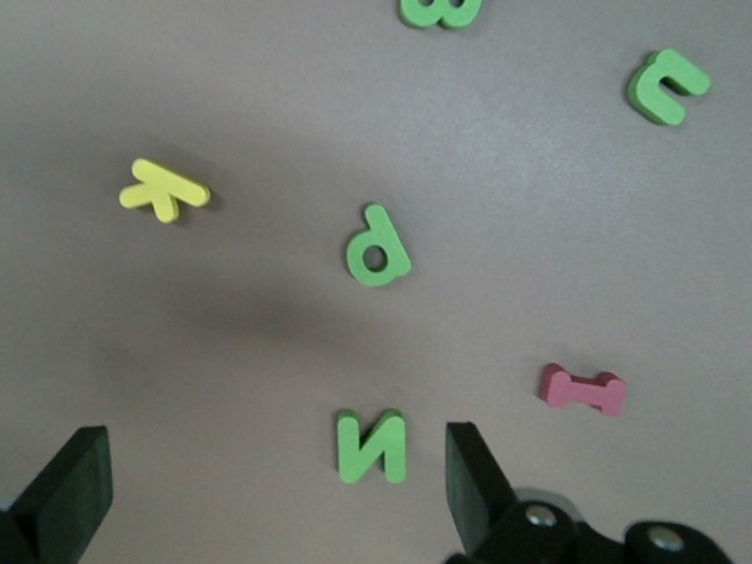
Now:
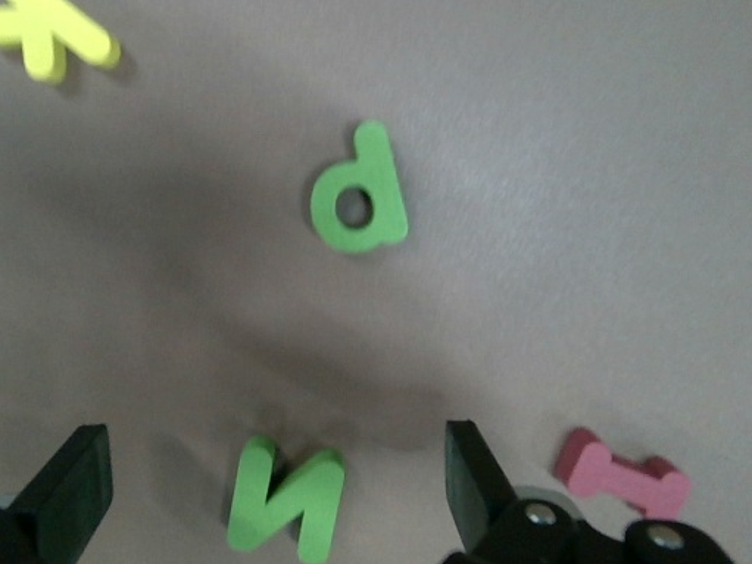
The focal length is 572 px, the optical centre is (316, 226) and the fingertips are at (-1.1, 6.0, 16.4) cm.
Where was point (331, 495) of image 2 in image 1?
[399, 438]
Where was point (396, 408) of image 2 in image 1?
[428, 375]
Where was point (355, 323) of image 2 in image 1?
[390, 328]
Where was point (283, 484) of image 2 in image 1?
[368, 436]
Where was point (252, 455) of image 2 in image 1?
[344, 422]
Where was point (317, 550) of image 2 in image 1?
[397, 473]
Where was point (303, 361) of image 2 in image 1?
[364, 357]
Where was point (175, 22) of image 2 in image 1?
[240, 167]
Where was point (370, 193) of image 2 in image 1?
[383, 247]
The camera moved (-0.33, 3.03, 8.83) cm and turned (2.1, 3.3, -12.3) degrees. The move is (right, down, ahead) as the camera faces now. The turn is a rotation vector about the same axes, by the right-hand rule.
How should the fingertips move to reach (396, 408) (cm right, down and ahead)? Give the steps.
In image 1: (428, 375)
Lens distortion: small
Without the rotation = (428, 375) rotated by (-2.1, -3.3, 12.3) degrees = (359, 413)
Parallax in x = 359 - 396 = -37 px
Pixels from centre = 359 - 316 = 43 px
Depth = (focal length * move right - pixels from centre * move ahead) / parallax = (572 * (-0.33) - 43 * 8.83) / (-37) = (-188.76 - 379.69) / (-37) = -568.45 / (-37) = 15.4 cm
Right of the camera = (x - centre x) * depth / focal length = (396 - 316) * 15.4 / 572 = 2.2 cm
Down from the camera = (y - centre y) * depth / focal length = (408 - 226) * 15.4 / 572 = 4.9 cm
Offset = (right, down, depth) - fingertips = (2.2, 4.9, 15.4) - (-1.1, 6.0, 16.4) = (3.3, -1.1, -1.0) cm
Between the fingers? maybe
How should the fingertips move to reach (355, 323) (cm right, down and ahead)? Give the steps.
In image 1: (390, 328)
Lens distortion: small
Without the rotation = (390, 328) rotated by (-2.1, -3.3, 12.3) degrees = (332, 359)
Parallax in y = 359 - 323 = 36 px
Pixels from centre = 359 - 226 = 133 px
Depth = (focal length * move down - pixels from centre * move ahead) / parallax = (572 * 3.03 - 133 * 8.83) / 36 = (1733.16 - 1174.39) / 36 = 558.77 / 36 = 15.5 cm
Right of the camera = (x - centre x) * depth / focal length = (355 - 316) * 15.5 / 572 = 1.1 cm
Down from the camera = (y - centre y) * depth / focal length = (323 - 226) * 15.5 / 572 = 2.6 cm
Offset = (right, down, depth) - fingertips = (1.1, 2.6, 15.5) - (-1.1, 6.0, 16.4) = (2.2, -3.4, -0.9) cm
Between the fingers? no
